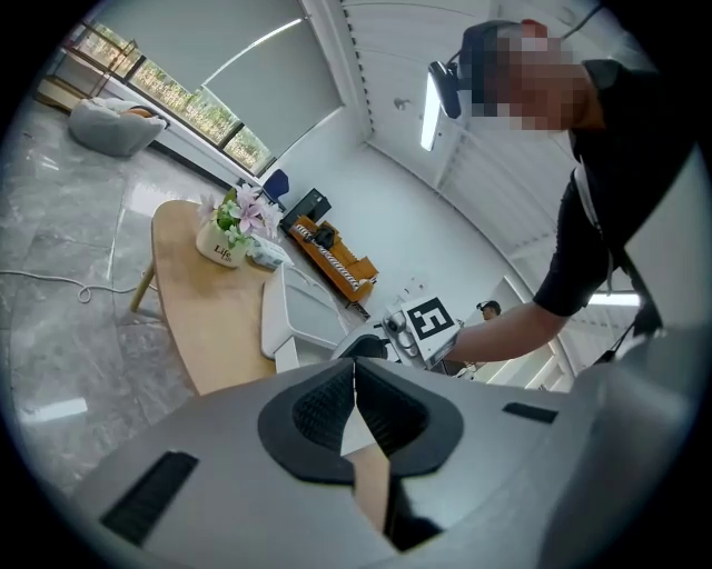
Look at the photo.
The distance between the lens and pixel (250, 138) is 78.3 in.
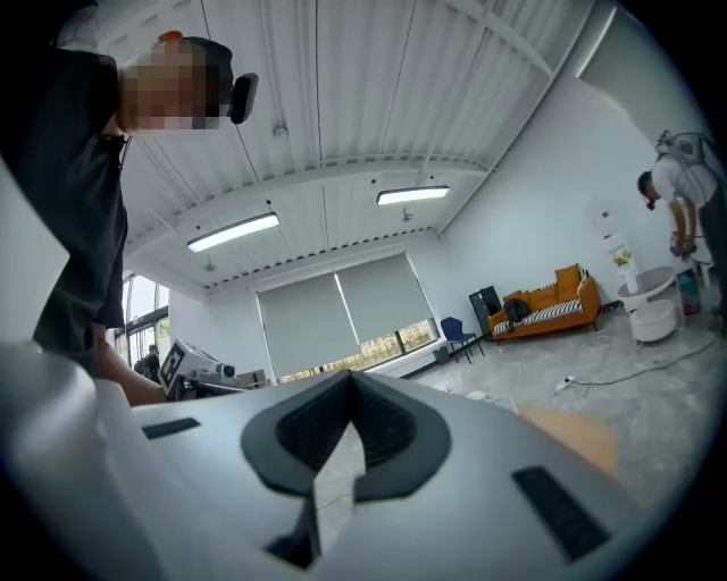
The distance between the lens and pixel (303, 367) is 125.4 in.
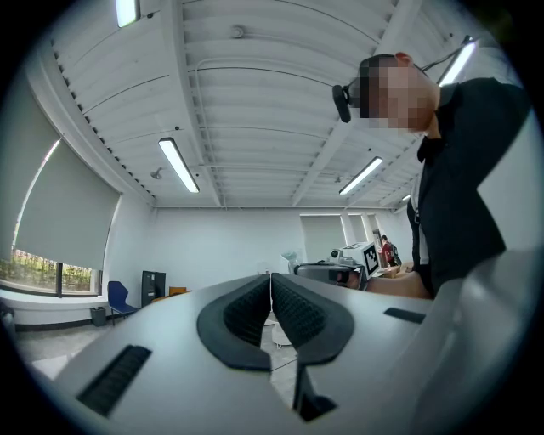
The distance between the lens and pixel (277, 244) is 125.4 in.
